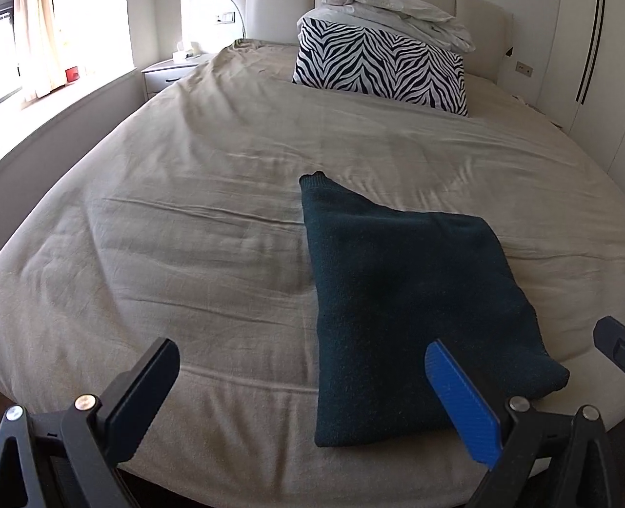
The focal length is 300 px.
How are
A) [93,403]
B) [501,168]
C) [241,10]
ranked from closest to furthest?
[93,403]
[501,168]
[241,10]

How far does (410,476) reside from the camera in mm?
177

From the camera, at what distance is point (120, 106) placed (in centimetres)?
120.3

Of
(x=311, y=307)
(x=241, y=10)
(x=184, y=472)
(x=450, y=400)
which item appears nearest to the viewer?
(x=450, y=400)

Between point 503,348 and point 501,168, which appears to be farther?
point 501,168

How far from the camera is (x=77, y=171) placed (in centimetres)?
40.2

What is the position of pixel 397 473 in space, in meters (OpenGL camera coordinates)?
(0.068, -0.170, -0.179)

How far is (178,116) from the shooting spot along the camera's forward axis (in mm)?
558

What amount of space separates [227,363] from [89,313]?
158mm

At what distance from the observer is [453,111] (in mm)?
784

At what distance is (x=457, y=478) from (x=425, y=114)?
0.813 meters

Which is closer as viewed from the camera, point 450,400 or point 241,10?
point 450,400

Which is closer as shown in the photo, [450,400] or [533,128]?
[450,400]

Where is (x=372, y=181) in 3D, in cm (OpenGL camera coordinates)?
(9.2, 10.9, -43.9)

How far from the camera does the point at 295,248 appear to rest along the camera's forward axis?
32.8 cm

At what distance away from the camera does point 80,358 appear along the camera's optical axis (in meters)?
0.204

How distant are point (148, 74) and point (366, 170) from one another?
1.599m

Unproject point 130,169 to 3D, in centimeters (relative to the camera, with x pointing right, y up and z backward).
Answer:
(-29.7, 13.8, -40.9)

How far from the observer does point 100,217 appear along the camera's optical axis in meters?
0.328

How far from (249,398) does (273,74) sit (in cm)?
96.3

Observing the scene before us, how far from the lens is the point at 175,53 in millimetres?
1403

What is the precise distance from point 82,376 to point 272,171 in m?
0.366

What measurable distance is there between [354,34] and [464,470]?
40.67 inches
